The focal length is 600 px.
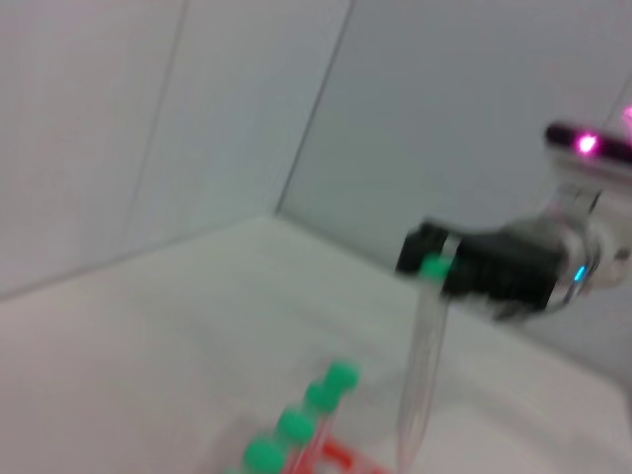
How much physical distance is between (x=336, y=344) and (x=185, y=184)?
0.810 feet

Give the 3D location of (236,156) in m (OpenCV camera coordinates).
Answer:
(-0.093, -0.106, 0.762)

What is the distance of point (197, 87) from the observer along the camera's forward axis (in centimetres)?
61.1

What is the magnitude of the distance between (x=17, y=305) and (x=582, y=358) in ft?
2.37

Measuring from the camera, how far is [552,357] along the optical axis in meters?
0.81

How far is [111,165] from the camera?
54.8cm

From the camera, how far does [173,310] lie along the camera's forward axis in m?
0.58

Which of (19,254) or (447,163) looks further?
(447,163)

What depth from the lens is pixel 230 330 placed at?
583 mm

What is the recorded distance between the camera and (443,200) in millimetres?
897

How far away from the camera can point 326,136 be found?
3.091 ft

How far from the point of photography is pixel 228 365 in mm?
531

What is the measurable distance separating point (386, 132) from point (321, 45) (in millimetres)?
163

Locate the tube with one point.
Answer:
[420, 380]

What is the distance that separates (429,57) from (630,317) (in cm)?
45.7

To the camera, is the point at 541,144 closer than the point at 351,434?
No

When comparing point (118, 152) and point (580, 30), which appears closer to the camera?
point (118, 152)

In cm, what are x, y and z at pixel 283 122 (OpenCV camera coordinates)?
(-3.6, -16.4, 84.2)
